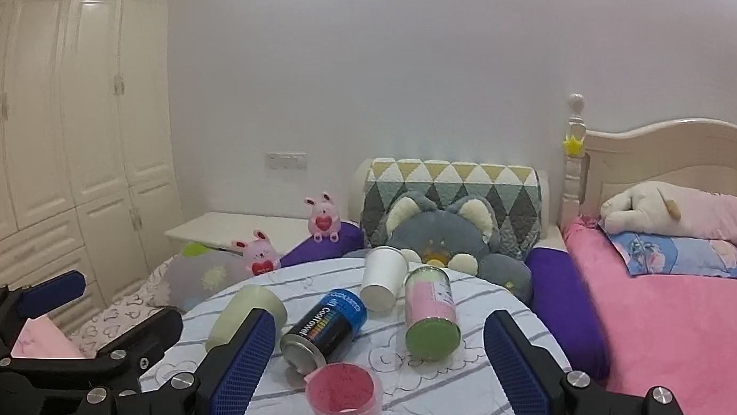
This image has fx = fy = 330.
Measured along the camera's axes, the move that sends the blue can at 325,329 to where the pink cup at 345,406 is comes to 30 mm right, 43 mm down and 97 mm back.
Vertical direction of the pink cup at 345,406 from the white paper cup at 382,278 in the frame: down
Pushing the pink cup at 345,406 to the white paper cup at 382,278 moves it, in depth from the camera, farther
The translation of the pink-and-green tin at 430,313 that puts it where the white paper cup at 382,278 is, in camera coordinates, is 53 mm left, 24 mm up and 110 mm forward.
